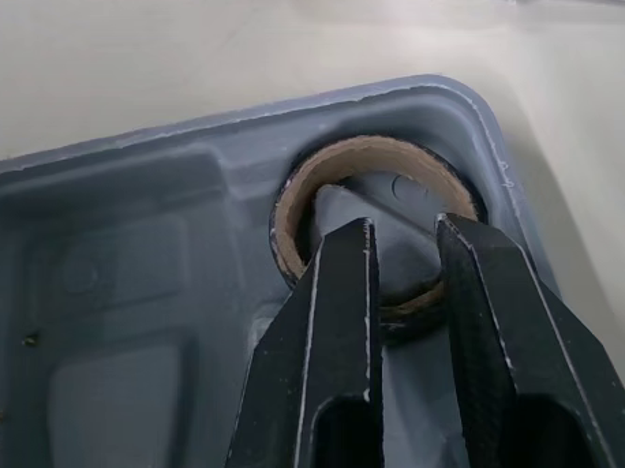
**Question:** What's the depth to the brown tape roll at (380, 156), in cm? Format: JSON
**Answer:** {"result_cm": 11.2}

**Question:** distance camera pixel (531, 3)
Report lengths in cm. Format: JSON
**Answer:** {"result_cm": 13.2}

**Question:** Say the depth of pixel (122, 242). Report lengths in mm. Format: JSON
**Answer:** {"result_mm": 118}

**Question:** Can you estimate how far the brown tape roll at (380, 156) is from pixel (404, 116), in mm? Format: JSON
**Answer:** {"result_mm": 11}

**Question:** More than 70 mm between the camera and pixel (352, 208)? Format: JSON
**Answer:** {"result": true}

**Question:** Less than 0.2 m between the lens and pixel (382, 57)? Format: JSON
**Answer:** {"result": true}

